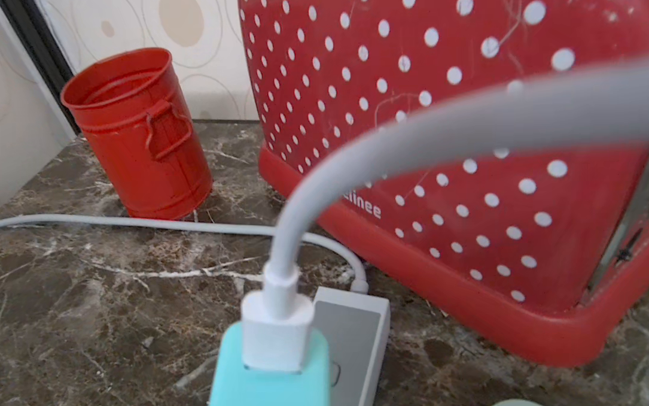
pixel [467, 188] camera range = 200 mm
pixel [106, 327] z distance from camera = 278 mm
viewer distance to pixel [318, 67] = 238 mm
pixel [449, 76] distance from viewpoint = 181 mm
